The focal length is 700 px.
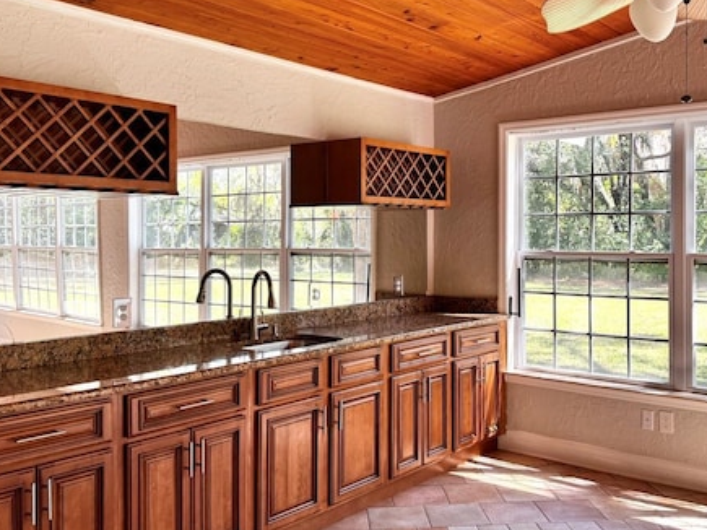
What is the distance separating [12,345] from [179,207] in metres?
1.34

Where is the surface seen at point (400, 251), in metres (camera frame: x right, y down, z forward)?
(0.34, -0.10, 4.96)

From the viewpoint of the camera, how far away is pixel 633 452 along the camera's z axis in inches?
163

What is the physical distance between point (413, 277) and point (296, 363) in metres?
1.82

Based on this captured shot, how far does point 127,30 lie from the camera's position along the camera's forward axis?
130 inches

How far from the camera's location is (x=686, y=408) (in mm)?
3903

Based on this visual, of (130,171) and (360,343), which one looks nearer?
(130,171)

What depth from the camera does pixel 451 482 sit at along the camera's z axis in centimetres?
416

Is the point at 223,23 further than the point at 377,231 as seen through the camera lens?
No

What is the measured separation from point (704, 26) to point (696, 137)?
62cm

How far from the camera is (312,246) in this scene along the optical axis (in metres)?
4.58

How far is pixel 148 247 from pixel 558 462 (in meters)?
2.80

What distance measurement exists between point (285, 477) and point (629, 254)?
240 cm

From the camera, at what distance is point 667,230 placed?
402cm

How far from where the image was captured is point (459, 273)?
4.90 m

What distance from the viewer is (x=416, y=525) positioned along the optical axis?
3578mm

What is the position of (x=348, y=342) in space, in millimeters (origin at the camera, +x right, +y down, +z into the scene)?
(-19, 389, 3592)

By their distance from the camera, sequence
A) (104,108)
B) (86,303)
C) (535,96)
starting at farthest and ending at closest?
1. (535,96)
2. (86,303)
3. (104,108)

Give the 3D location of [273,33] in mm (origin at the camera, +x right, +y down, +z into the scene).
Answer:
(-402, -1182, 3590)

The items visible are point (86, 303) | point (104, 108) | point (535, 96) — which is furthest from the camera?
point (535, 96)

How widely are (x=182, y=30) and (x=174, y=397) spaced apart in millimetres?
1762

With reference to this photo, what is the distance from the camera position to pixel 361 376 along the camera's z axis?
145 inches
